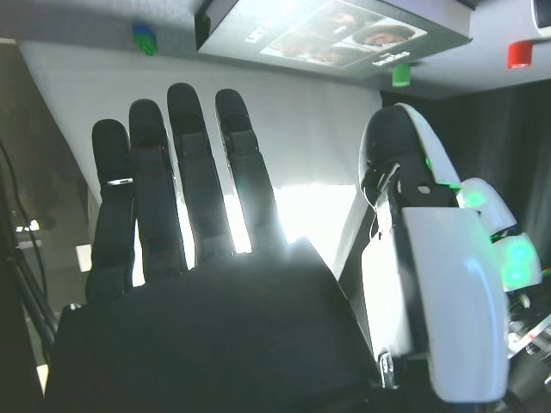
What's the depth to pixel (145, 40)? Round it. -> Its depth is about 8 in.
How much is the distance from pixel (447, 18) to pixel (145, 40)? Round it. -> Estimated: 9 in.
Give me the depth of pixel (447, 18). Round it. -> Approximately 7 in.
